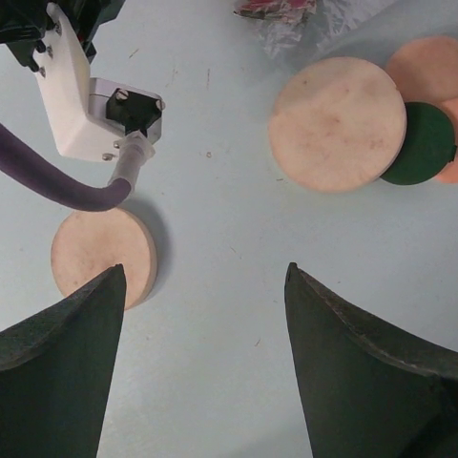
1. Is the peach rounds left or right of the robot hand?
Right.
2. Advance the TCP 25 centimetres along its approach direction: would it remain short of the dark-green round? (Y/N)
N.
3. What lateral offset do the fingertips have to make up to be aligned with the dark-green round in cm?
Right by 13.4 centimetres.
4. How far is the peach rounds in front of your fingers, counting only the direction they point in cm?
16.2 centimetres.
